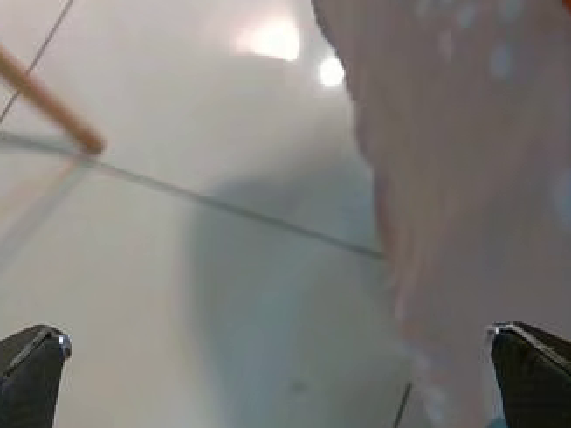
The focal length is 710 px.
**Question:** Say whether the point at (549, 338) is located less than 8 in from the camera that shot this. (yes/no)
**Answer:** Yes.

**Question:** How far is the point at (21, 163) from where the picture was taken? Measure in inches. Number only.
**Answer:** 36.9

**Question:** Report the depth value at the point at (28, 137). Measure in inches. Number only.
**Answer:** 37.5

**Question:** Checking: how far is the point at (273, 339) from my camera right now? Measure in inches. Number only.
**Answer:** 32.5

